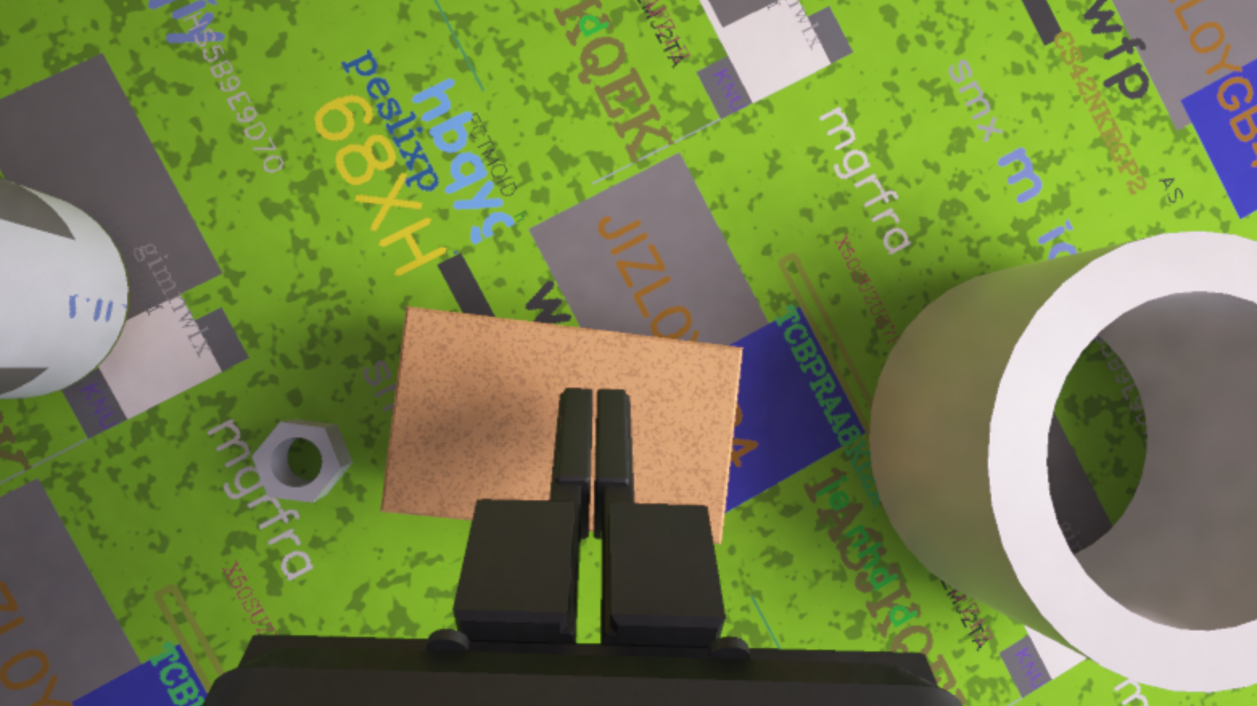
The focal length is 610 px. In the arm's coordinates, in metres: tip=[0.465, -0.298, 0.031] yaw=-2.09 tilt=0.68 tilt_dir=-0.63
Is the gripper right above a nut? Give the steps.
Nut: pixel (280, 470)
Spot straight below the gripper: (589, 413)
Gap right in the picture ≈ -0.078 m
Gap up in the picture ≈ -0.018 m
Picture right, in the arm's axes = (cos(yaw), sin(yaw)) = (cos(-2.09), sin(-2.09)) = (-0.496, -0.868)
Picture up, in the arm's axes = (-sin(yaw), cos(yaw)) = (0.868, -0.496)
Move = gap right * picture right + gap up * picture up = -0.078 * (-0.496, -0.868) + (-0.018) * (0.868, -0.496) = (0.023, 0.077) m
Goal = tip + move = (0.465, -0.298) + (0.023, 0.077) = (0.488, -0.221) m
Distance to move = sqrt(0.023^2 + 0.077^2) = 0.080 m
Lined up (within 0.02 m)? 0.080 >= 0.02, so no
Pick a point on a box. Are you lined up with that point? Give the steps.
Box: pixel (507, 410)
Spot straight below the gripper: (589, 413)
Gap right in the picture ≈ -0.017 m
Gap up in the picture ≈ 0.000 m
Picture right, in the arm's axes = (cos(yaw), sin(yaw)) = (cos(-2.09), sin(-2.09)) = (-0.496, -0.868)
Picture up, in the arm's axes = (-sin(yaw), cos(yaw)) = (0.868, -0.496)
Move = gap right * picture right + gap up * picture up = -0.017 * (-0.496, -0.868) + 0.000 * (0.868, -0.496) = (0.008, 0.015) m
Goal = tip + move = (0.465, -0.298) + (0.008, 0.015) = (0.473, -0.283) m
Distance to move = sqrt(0.008^2 + 0.015^2) = 0.017 m
Lined up (within 0.02 m)? 0.017 < 0.02, so yes
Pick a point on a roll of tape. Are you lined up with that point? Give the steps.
Roll of tape: pixel (1191, 486)
Spot straight below the gripper: (589, 413)
Gap right in the picture ≈ 0.173 m
Gap up in the picture ≈ -0.017 m
Picture right, in the arm's axes = (cos(yaw), sin(yaw)) = (cos(-2.09), sin(-2.09)) = (-0.496, -0.868)
Picture up, in the arm's axes = (-sin(yaw), cos(yaw)) = (0.868, -0.496)
Move = gap right * picture right + gap up * picture up = 0.173 * (-0.496, -0.868) + (-0.017) * (0.868, -0.496) = (-0.101, -0.142) m
Goal = tip + move = (0.465, -0.298) + (-0.101, -0.142) = (0.364, -0.440) m
Distance to move = sqrt((-0.101)^2 + (-0.142)^2) = 0.174 m
Lined up (within 0.02 m)? 0.174 >= 0.02, so no
